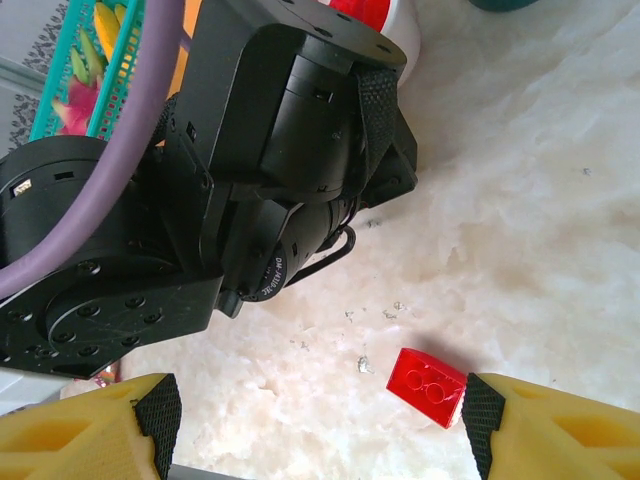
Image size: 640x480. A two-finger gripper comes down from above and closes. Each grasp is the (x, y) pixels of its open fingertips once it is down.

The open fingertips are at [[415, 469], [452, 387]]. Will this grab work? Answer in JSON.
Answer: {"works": false, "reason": "finger_hits_object"}

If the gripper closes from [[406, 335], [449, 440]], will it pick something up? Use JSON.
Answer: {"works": true}

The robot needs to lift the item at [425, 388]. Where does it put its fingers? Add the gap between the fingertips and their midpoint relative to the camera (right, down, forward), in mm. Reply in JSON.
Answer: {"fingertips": [[421, 418], [450, 345]], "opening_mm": 56, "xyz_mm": [79, 95, 269]}

